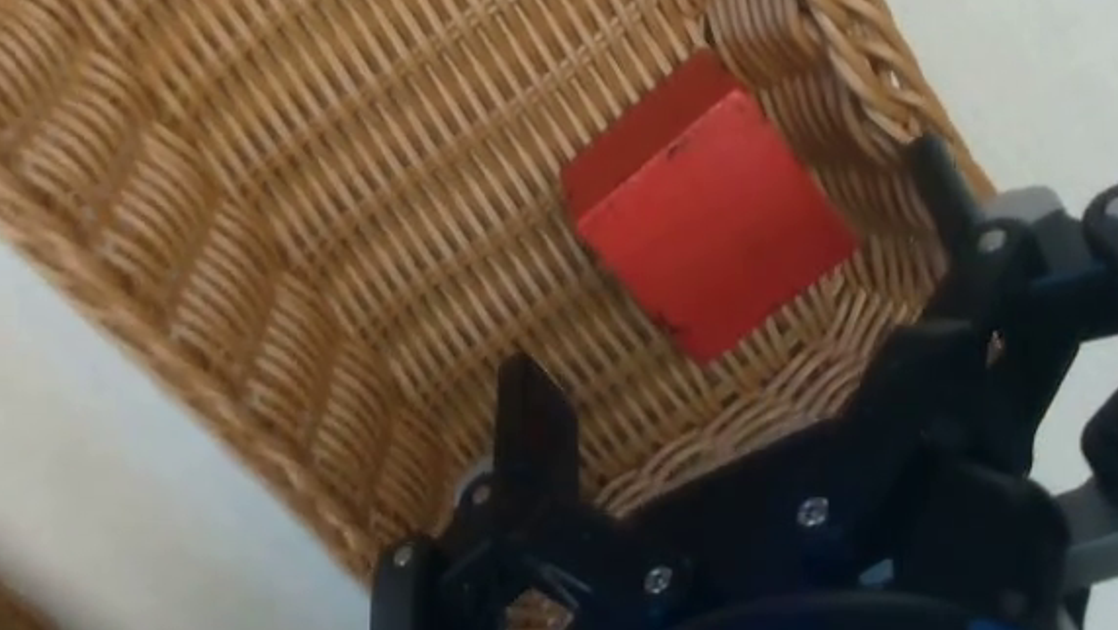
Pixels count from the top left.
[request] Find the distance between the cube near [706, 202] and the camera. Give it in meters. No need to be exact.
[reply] 0.28
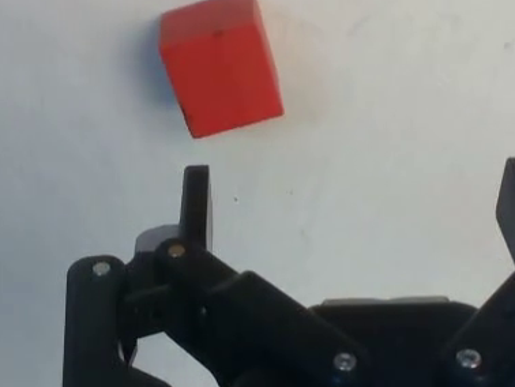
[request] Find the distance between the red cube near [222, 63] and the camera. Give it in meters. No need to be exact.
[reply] 0.39
